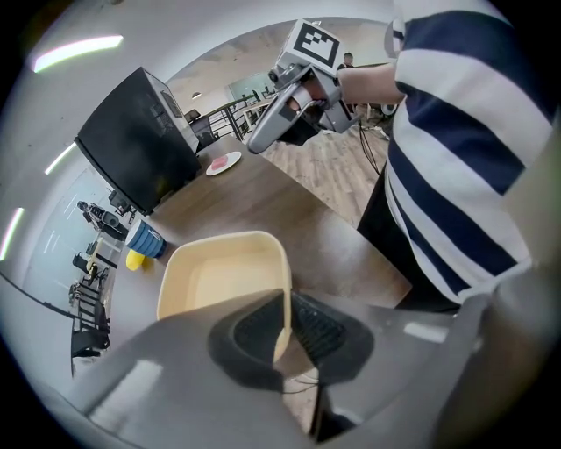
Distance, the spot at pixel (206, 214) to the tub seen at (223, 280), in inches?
8.9 in
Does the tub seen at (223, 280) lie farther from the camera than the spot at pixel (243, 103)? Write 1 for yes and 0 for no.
0
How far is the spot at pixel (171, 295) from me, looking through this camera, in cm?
13.5 cm
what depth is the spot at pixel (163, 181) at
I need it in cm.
44.0 cm
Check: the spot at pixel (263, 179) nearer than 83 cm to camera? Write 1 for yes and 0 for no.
1
